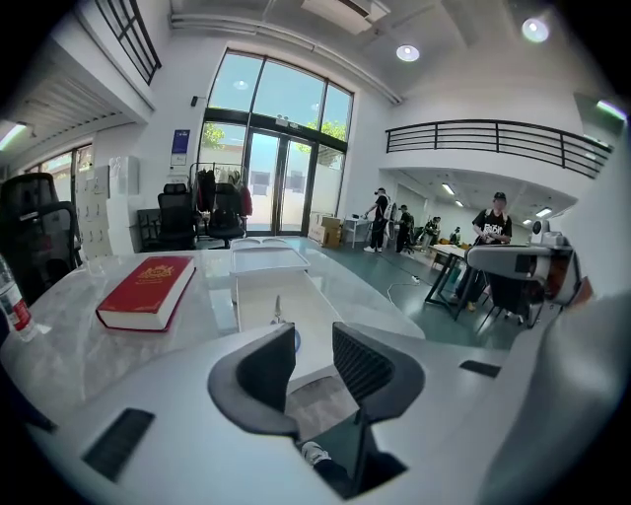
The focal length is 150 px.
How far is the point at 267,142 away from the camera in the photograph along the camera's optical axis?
271.0 cm

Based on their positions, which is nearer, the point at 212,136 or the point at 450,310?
the point at 450,310

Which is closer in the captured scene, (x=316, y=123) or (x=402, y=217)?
(x=316, y=123)

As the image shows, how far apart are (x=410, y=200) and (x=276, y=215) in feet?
16.064

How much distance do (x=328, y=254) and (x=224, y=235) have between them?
1878 millimetres

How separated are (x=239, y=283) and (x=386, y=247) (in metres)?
4.645

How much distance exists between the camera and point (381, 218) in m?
3.284

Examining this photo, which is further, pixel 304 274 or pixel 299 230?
pixel 299 230

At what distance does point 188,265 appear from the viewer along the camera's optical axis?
1.165 feet

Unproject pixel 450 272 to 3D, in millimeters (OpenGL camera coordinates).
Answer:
(1855, -288, -1643)

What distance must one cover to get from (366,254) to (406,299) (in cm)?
166.6

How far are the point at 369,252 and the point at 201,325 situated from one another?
11.632 feet

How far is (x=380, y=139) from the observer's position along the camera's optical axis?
3.651 m

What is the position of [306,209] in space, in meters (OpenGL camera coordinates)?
(-0.246, 1.070, -3.669)

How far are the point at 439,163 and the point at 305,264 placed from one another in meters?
4.178

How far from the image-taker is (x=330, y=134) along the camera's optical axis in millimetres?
3260

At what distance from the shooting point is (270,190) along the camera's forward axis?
10.276 feet

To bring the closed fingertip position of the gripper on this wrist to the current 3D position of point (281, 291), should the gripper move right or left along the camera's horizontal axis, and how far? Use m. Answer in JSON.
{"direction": "left", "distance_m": 0.092}

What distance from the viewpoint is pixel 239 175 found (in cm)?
238.2

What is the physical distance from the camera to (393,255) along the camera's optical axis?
3.525m

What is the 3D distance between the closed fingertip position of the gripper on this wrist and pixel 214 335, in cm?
24.5

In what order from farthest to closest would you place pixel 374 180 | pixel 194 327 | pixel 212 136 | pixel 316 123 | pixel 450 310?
pixel 374 180, pixel 316 123, pixel 212 136, pixel 450 310, pixel 194 327

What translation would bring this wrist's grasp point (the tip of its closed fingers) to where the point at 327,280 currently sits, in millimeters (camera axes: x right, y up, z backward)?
(33, -45, -393)

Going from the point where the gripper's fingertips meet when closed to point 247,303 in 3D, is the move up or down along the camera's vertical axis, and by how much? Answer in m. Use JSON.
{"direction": "down", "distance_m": 0.059}

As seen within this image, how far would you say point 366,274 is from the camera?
2289mm

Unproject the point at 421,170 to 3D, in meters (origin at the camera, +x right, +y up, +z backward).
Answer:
(2.891, 2.245, -3.279)

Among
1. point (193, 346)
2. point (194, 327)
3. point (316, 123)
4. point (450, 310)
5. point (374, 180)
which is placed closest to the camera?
point (193, 346)
